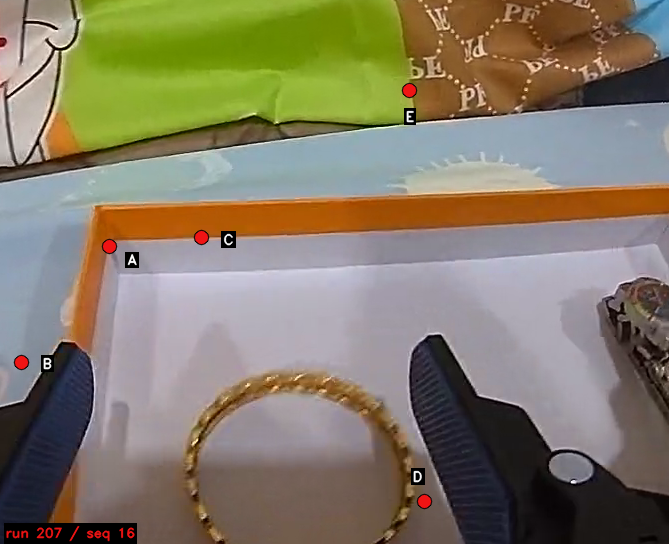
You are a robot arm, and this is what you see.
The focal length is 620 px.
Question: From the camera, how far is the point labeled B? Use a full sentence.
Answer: In camera coordinates, the point labeled B has a depth of 16.5 cm.

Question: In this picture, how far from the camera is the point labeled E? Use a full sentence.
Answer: In camera coordinates, the point labeled E has a depth of 26.0 cm.

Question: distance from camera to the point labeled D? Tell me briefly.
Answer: The depth of the point labeled D is 15.6 cm.

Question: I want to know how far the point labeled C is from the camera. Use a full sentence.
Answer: Measured from the camera, the point labeled C is 18.3 cm away.

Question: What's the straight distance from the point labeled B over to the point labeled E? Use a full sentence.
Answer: The distance from the point labeled B to the point labeled E is 19.1 cm.

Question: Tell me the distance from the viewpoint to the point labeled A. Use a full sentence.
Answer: The z-distance from the camera to the point labeled A is 17.8 cm.

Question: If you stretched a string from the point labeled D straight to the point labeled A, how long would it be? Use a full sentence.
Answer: The direct distance between the point labeled D and the point labeled A works out to 11.8 cm.

